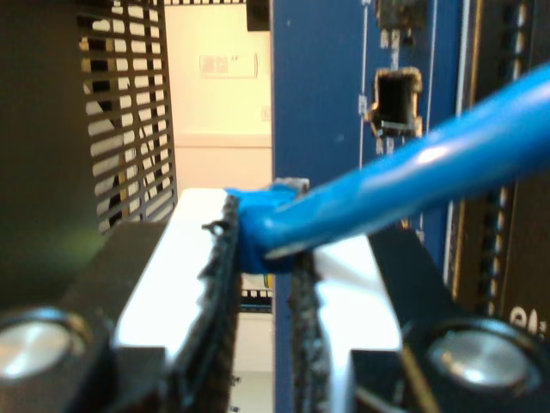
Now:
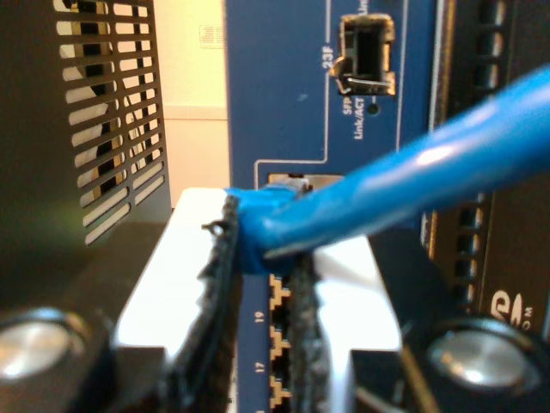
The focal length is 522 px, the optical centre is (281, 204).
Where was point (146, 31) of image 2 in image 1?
[159, 66]
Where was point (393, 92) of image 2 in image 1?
[420, 134]
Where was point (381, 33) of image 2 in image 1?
[411, 84]
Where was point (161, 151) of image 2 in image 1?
[171, 180]
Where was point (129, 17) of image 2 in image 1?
[143, 54]
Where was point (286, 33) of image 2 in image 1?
[327, 83]
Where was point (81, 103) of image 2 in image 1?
[101, 135]
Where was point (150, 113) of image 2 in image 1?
[162, 144]
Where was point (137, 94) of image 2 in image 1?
[150, 126]
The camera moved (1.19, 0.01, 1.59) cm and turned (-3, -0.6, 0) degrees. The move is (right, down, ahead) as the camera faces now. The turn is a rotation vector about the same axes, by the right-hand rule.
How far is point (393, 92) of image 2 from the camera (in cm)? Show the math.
In image 1: (420, 134)
Lens distortion: small
Corrected for the turn = (420, 134) rotated by (3, 0.6, 0) degrees = (427, 106)
Shift in x = 427 - 393 = 34 px
Pixels from centre = 427 - 281 = 146 px
Depth = (focal length * move right - pixels from centre * move ahead) / shift = (522 * 1.19 - 146 * 1.59) / 34 = (621.18 - 232.14) / 34 = 389.04 / 34 = 11.4 cm
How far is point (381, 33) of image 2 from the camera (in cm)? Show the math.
In image 1: (411, 84)
Lens distortion: small
Corrected for the turn = (411, 84) rotated by (3, 0.6, 0) degrees = (419, 54)
Shift in x = 419 - 381 = 38 px
Pixels from centre = 419 - 281 = 138 px
Depth = (focal length * move right - pixels from centre * move ahead) / shift = (522 * 1.19 - 138 * 1.59) / 38 = (621.18 - 219.42) / 38 = 401.76 / 38 = 10.6 cm
